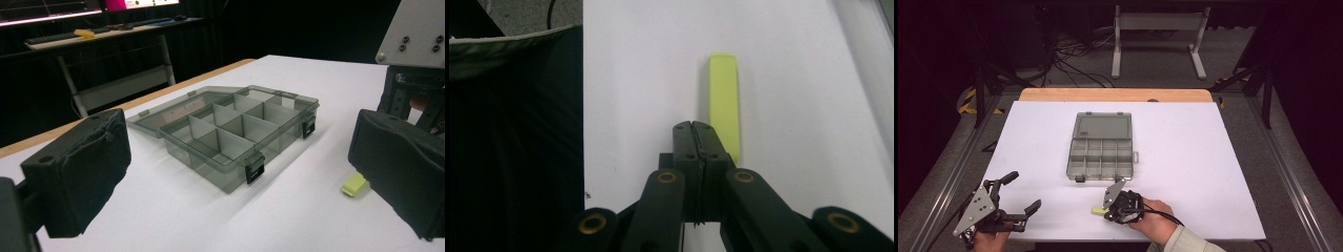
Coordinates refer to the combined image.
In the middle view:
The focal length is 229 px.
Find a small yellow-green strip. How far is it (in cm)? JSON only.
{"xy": [723, 99], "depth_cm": 11.0}
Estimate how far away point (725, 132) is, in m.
0.106
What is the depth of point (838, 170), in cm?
10.6
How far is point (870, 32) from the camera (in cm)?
12.3
